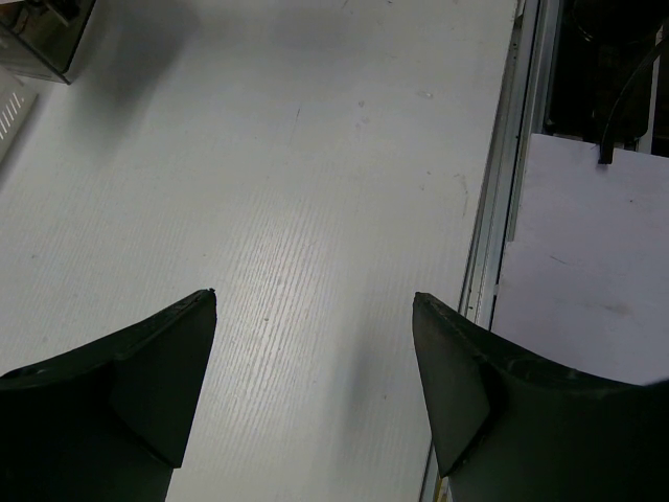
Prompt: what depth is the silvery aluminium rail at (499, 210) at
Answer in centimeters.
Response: I'd estimate 30.8cm.

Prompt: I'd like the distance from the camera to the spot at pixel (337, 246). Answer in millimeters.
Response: About 314mm from the camera.

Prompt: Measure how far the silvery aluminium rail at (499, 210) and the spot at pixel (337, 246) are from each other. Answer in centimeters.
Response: Around 12.5cm, point to point.

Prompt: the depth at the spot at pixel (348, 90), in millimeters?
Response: Close to 341mm.

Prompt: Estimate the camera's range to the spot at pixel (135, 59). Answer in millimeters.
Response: It's 370mm away.

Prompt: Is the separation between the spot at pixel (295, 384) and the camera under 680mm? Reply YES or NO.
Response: YES.

